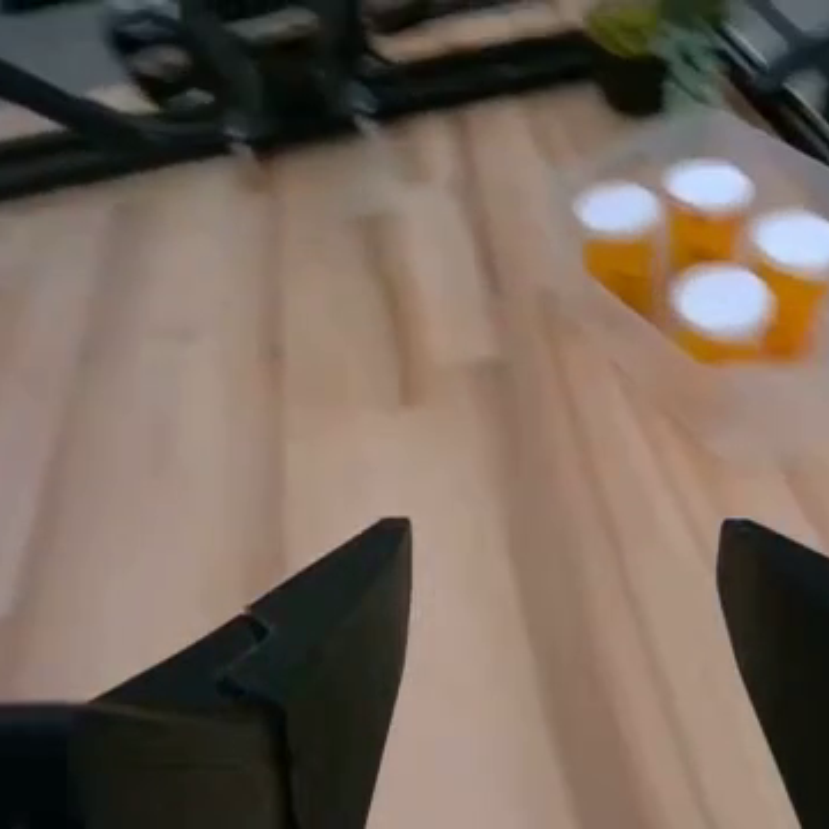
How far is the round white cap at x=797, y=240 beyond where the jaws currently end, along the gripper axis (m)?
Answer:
0.283 m
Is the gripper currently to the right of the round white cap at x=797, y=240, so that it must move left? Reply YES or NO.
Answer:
NO
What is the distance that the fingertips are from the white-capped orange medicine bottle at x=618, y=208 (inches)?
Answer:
13.0 in
